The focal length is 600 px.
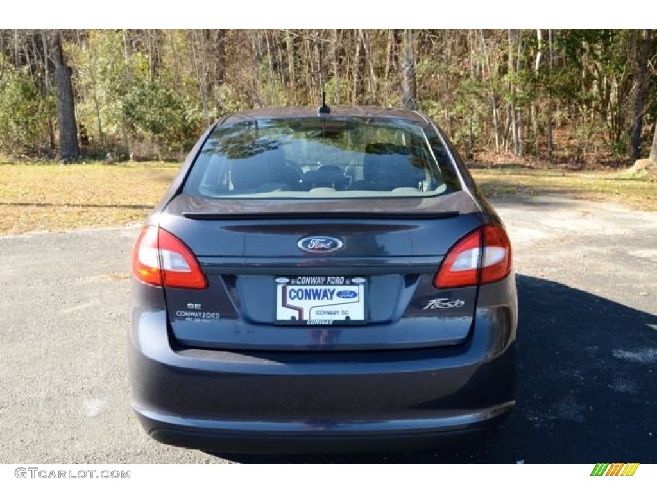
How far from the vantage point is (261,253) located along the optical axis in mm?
2252

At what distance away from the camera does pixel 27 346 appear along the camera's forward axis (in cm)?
411

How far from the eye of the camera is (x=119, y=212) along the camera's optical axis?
9.23 m

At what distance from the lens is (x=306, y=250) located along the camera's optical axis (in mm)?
2256

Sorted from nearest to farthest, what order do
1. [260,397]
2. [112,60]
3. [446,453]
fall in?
[260,397] < [446,453] < [112,60]

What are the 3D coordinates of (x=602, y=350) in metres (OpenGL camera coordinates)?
(1.81, -0.69, -4.00)

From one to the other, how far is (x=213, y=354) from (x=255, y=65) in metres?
23.5

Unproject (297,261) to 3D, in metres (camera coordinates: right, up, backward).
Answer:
(-0.12, -0.06, -2.25)

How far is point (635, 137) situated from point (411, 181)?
757 inches

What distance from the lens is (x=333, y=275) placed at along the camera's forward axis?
2.27 metres

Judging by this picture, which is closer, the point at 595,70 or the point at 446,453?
the point at 446,453

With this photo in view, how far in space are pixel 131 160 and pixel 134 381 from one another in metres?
19.6

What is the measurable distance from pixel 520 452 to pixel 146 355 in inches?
69.9

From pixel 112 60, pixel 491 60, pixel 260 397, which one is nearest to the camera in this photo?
pixel 260 397

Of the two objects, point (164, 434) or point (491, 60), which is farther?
point (491, 60)

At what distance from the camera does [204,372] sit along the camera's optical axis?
2.23 metres

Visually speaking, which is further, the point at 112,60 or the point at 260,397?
the point at 112,60

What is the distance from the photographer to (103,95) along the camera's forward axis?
23.4m

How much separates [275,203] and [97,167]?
1642 cm

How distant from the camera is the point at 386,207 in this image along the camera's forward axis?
2.38 m

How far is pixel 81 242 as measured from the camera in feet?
23.7

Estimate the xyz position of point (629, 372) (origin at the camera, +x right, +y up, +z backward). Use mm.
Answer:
(1830, -766, -3670)

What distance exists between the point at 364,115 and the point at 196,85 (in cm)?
2332
